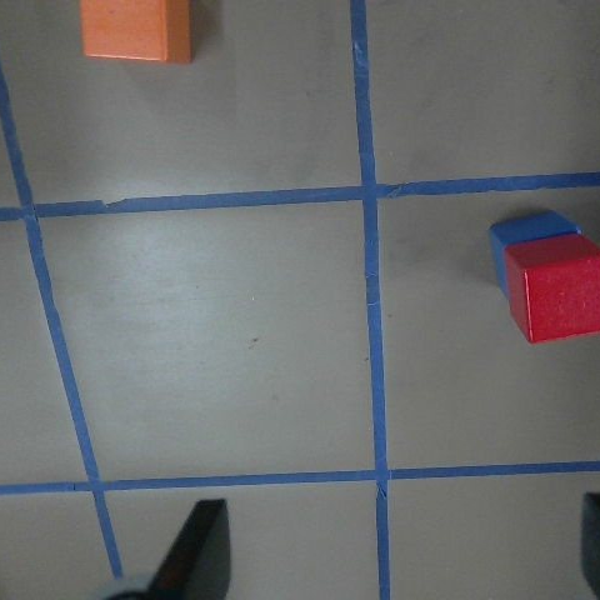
[request] For the next grasp on the blue block at <544, 225>, shift left or shift right?
[reply] right
[request] How long is a straight line from the fingertips to the red block at <560, 275>? Report lengths in cm.
[reply] roughly 21.0 centimetres
[request] How far above or below the gripper's pointing line does the blue block at <544, 225> sit in the in-hand camera? Report lengths in cm.
[reply] 8.2 centimetres up
[request] What's the forward offset of the blue block at <544, 225> from the fingertips along the tool axis? Report lengths in cm.
[reply] roughly 23.8 centimetres
